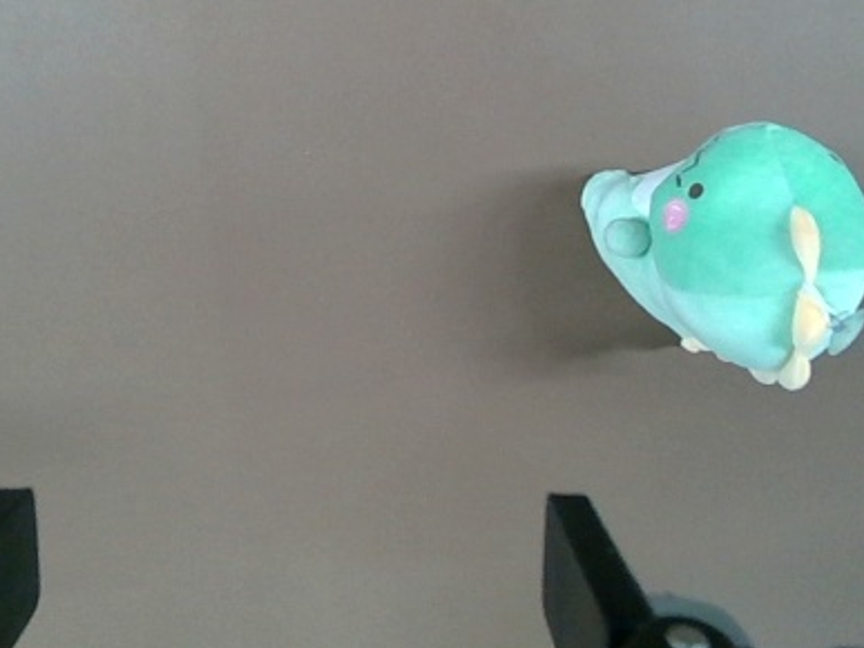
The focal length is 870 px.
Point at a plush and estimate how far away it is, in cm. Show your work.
Location: (744, 242)
Endpoints: (704, 144), (785, 388)
Size in the image = √((785 - 704)² + (388 - 144)²) = 257 px
True size ≈ 12.8 cm
Distance = focal length · true size / size in the image = 870 · 12.8 / 257 = 43.3 cm
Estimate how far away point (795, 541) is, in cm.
61.0
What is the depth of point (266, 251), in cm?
58.8
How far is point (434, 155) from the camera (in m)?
0.578
